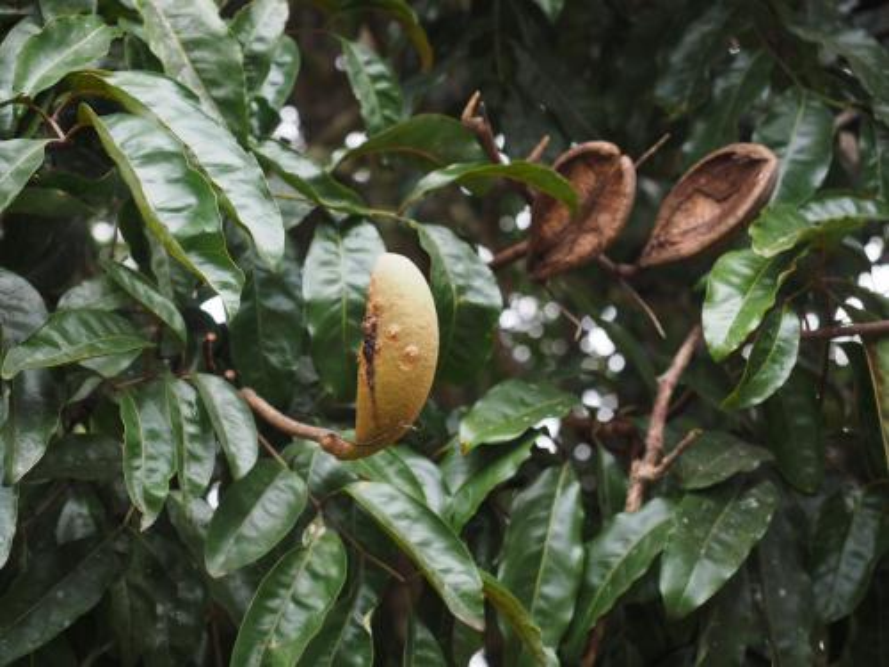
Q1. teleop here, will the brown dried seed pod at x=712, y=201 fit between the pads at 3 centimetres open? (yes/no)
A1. No.

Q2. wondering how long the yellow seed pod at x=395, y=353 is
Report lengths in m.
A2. Approximately 0.108 metres.

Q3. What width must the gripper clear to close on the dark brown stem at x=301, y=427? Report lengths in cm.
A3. Best guess: 0.9 centimetres.

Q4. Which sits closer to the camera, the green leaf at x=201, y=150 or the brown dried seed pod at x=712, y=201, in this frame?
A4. The nearer one is the green leaf.

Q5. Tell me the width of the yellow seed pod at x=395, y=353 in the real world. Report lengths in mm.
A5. About 43 millimetres, judging by the image.

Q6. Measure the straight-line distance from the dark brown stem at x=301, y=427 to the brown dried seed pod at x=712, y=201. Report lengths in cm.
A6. Around 39.8 centimetres.

